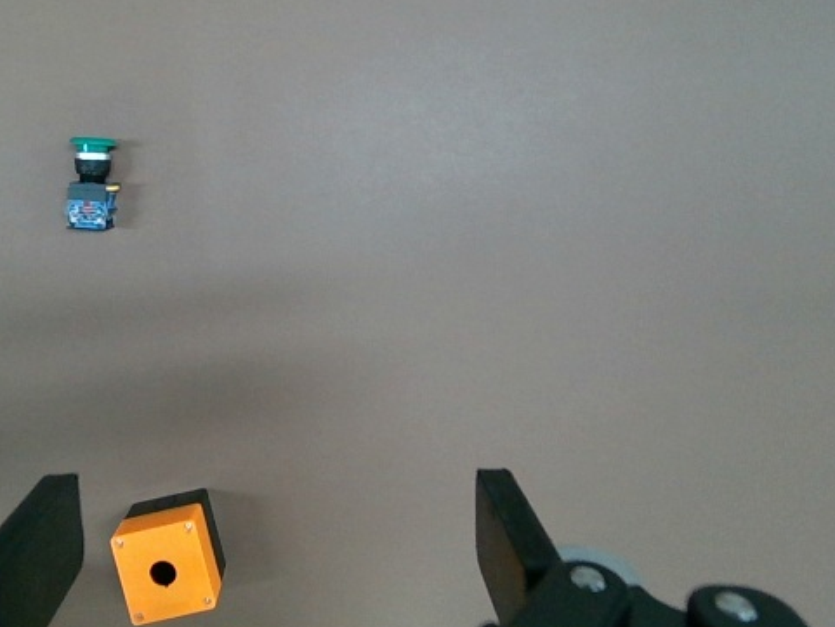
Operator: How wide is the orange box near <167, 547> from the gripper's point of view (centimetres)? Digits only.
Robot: 8.8
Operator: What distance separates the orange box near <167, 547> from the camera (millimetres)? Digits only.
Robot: 552
